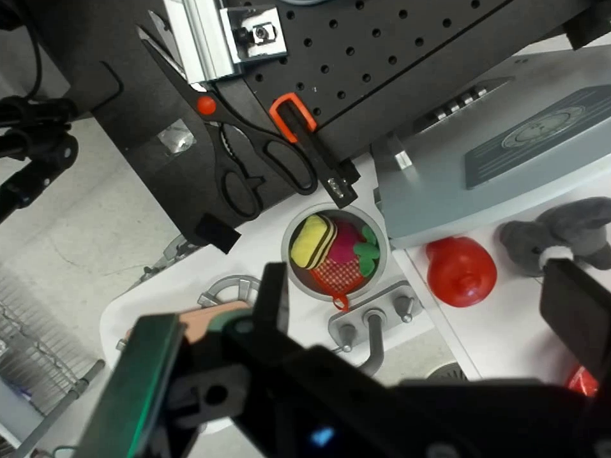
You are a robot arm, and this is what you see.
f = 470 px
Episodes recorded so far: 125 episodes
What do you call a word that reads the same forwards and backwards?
A palindrome
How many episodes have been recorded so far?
125 episodes
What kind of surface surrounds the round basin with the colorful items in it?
It is set into a smooth white countertop.
how much further is the spot at [83, 338] than the spot at [506, 161] from the cam
Report lengths in millimetres.
Around 1085 millimeters
Determine the distance from the spot at [304, 46] to the grey plush toy at [555, 235]. Report lengths in millimetres.
Around 247 millimeters
Depth to the grey plush toy at [555, 235], please. Report lengths in millimetres.
Around 264 millimeters
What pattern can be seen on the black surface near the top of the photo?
Rows of small round holes
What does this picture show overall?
A view from above, past dark gripper parts, of a toy sink with colorful items in its round basin, beside a black perforated surface holding scissors, with a red object and a grey plush toy to the right.
